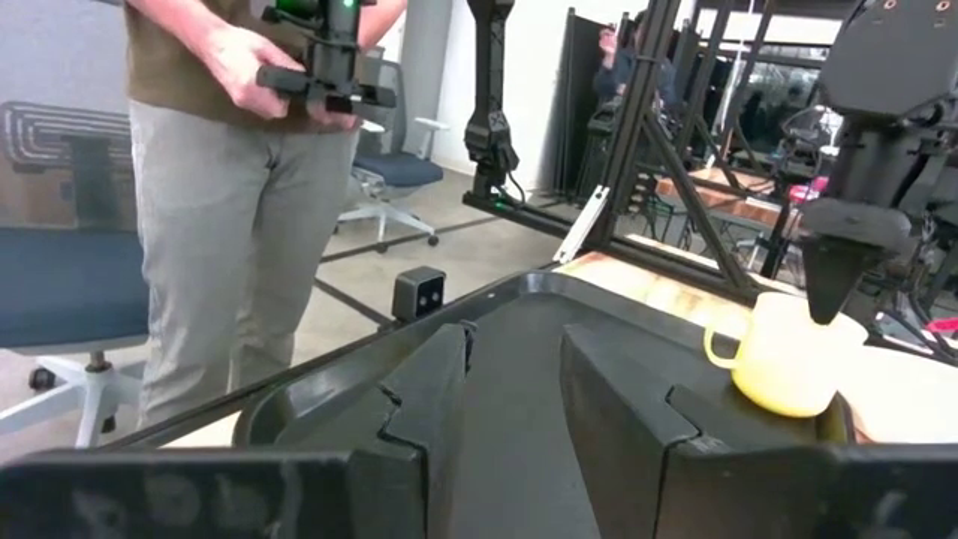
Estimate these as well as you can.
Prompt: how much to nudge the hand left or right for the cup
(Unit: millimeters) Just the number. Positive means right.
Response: +256

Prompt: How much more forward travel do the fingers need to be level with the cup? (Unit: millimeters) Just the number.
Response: 261

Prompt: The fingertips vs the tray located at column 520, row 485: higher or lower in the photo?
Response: higher

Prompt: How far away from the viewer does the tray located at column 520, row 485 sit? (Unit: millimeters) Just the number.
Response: 310

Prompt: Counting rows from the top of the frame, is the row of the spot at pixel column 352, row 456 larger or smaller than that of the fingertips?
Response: larger

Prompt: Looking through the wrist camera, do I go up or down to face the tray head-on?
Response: down

